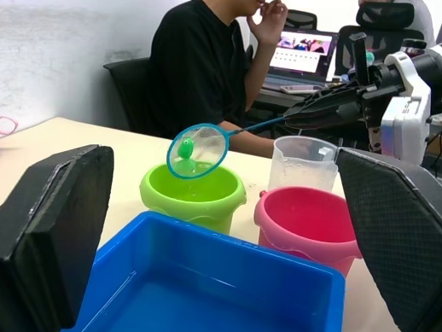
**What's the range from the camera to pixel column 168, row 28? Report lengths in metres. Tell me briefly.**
Depth: 0.849 m.

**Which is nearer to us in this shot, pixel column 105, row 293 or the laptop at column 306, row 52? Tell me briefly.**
Should be pixel column 105, row 293.

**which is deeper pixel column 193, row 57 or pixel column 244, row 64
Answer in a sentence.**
That would be pixel column 244, row 64.

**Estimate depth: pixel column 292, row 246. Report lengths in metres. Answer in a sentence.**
Pixel column 292, row 246 sits about 0.297 m away.

